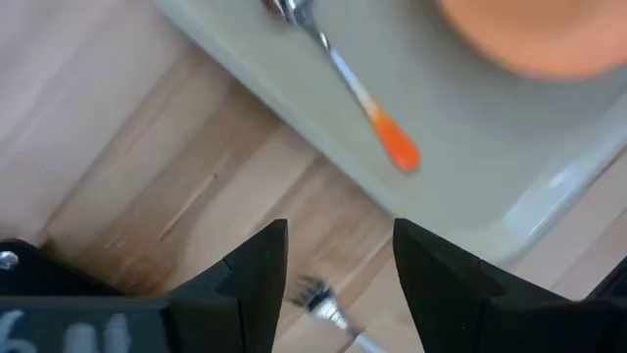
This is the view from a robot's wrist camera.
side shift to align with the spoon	0.048 m to the right
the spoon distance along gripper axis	0.120 m
